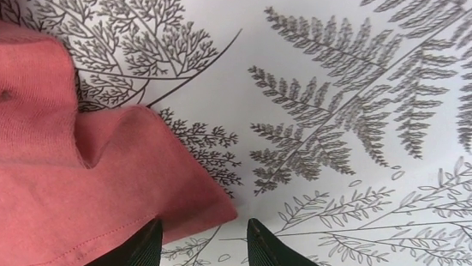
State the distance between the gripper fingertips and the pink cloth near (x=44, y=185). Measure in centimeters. roughly 6.9 cm
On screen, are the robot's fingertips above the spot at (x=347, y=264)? yes
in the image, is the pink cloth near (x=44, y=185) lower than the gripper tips no
